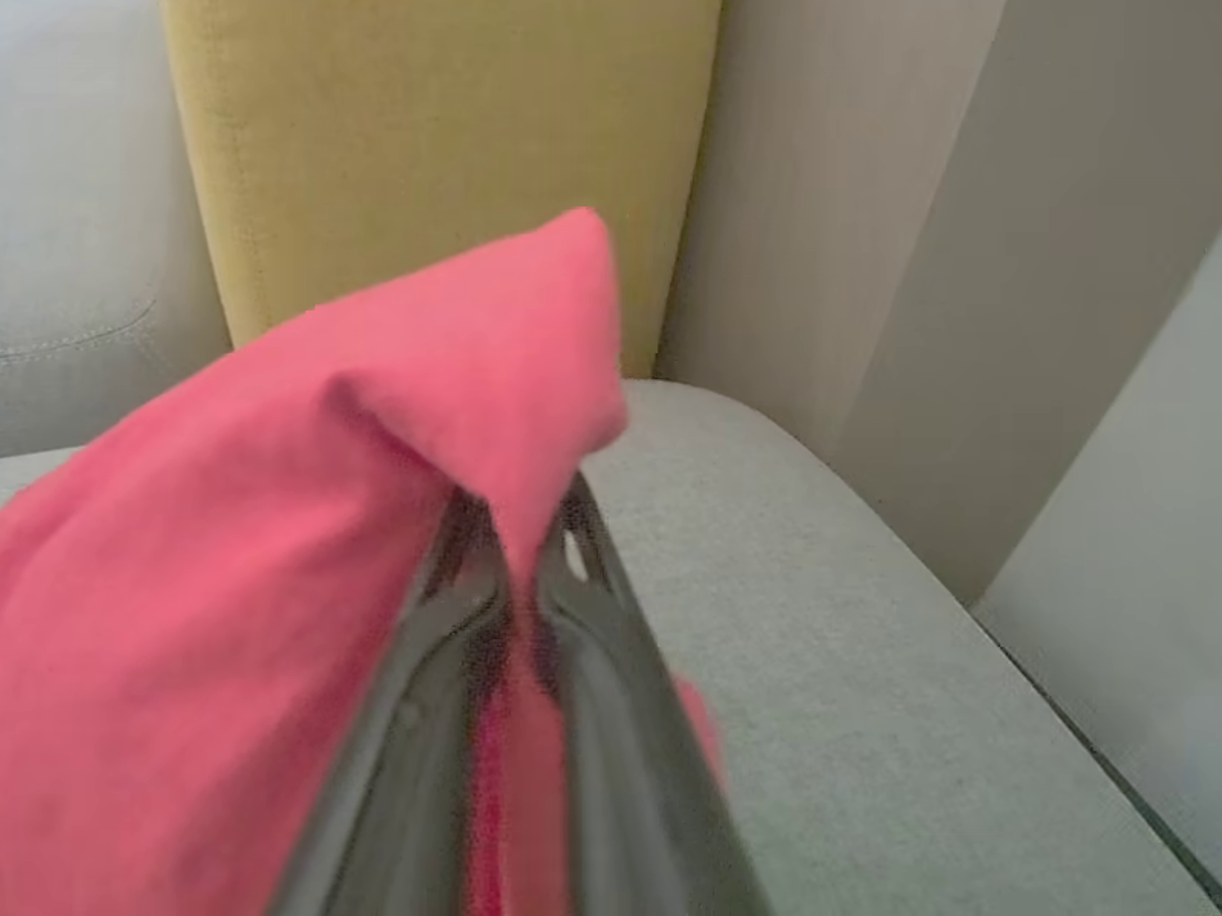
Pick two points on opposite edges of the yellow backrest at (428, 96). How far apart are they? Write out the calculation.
Physical size: about 30.0 cm
Endpoints: (176, 96), (708, 96)
Apparent size = 708 - 176 = 532 px
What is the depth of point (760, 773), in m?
0.241
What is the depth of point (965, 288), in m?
0.388
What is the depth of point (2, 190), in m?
0.586
